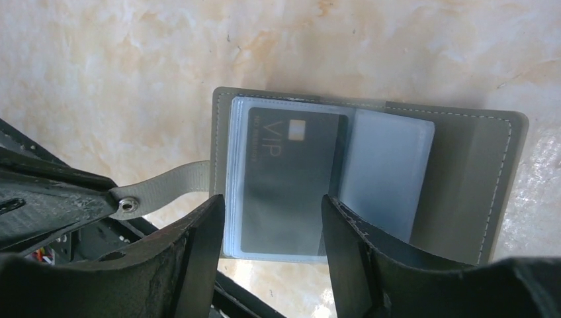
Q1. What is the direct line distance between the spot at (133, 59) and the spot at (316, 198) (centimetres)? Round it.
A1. 20

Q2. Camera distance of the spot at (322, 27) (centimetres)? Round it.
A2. 16

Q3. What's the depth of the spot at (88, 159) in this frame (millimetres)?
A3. 309

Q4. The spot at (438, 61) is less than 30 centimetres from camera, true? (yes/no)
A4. yes

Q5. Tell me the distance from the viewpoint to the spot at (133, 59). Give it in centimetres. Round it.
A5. 25

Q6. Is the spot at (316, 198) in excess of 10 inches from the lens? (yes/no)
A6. no

